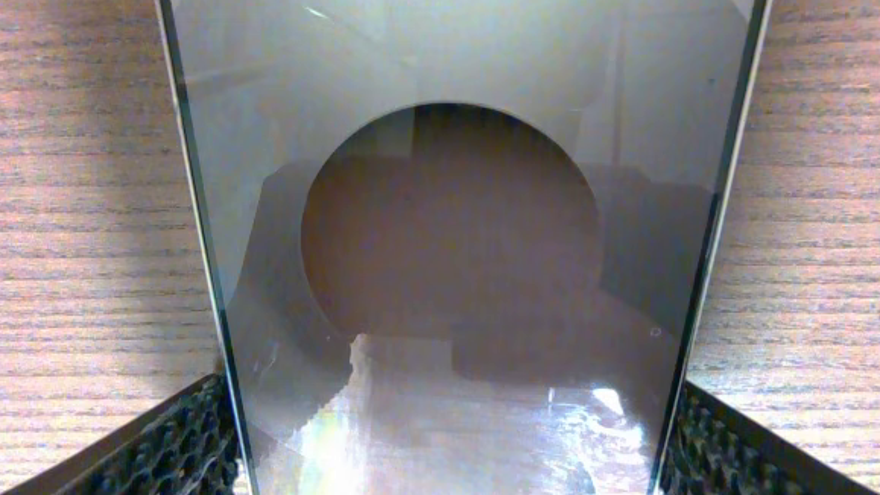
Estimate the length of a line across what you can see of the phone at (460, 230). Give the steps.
Actual size ~ 8.7 cm
Opposite edges: (201, 230), (718, 230)
Size in pixels = 718 - 201 = 517 px
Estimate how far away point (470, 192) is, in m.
0.080
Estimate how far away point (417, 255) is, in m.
0.084
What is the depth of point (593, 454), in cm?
10.0
